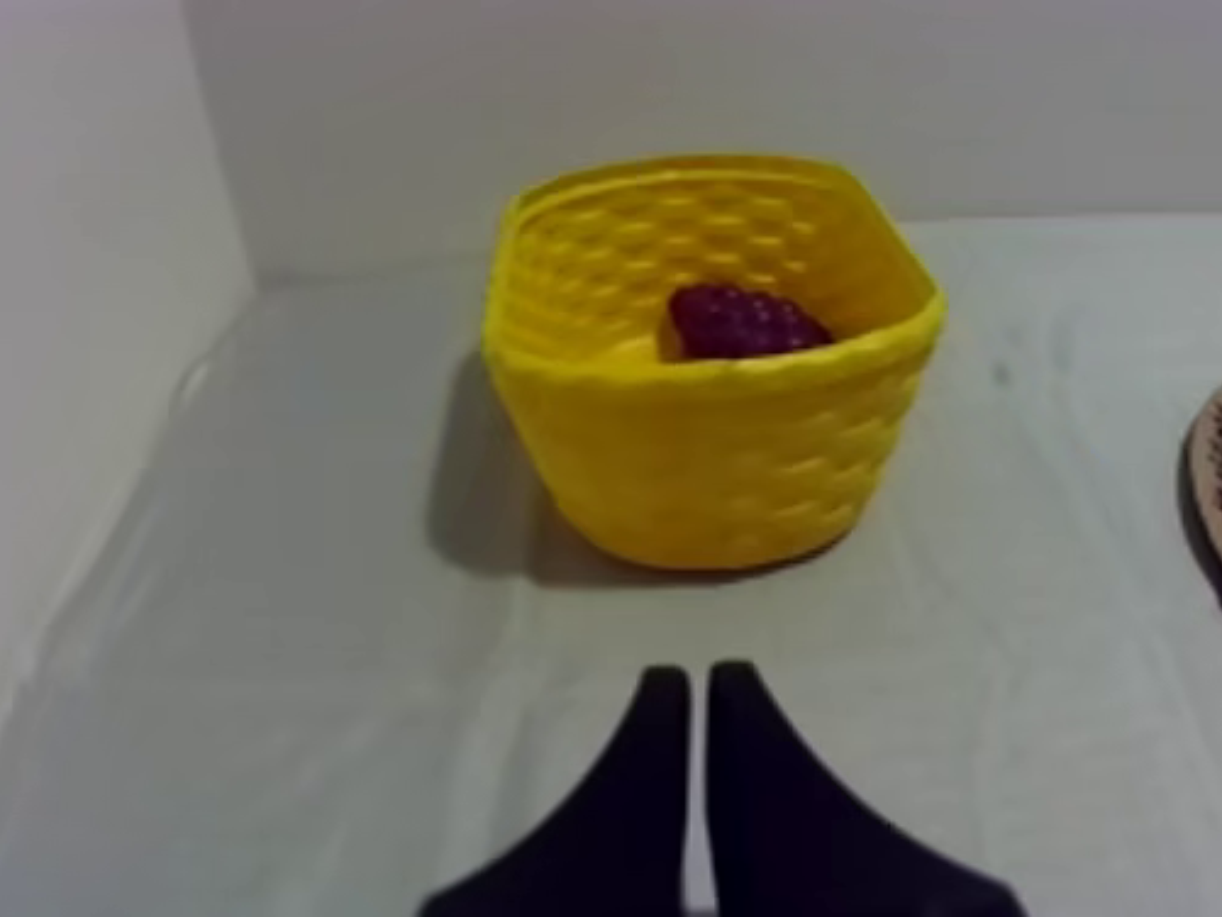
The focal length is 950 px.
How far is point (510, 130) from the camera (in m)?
0.646
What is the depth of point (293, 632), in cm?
40.3
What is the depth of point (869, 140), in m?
0.657
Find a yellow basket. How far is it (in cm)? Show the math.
Location: (706, 457)
Edges: (486, 363), (925, 363)
Apparent size = 925 - 486 = 439 px
Physical size ~ 16.7 cm
Distance from the camera = focal length * physical size / apparent size = 950 * 16.7 / 439 = 36.1 cm
